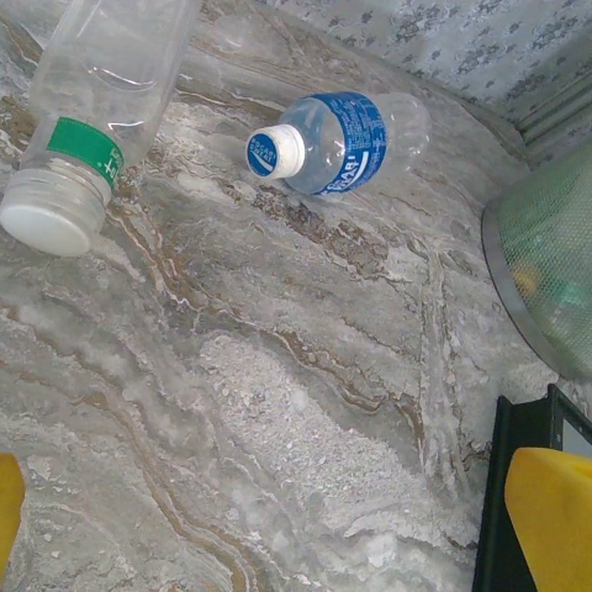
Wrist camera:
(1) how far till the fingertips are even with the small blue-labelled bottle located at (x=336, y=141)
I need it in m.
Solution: 0.233 m
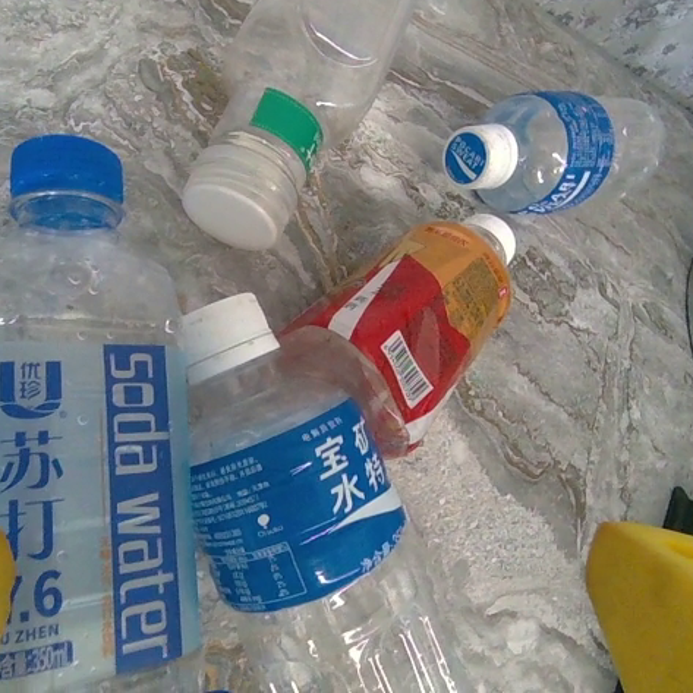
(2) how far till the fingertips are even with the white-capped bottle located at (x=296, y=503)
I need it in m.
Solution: 0.053 m
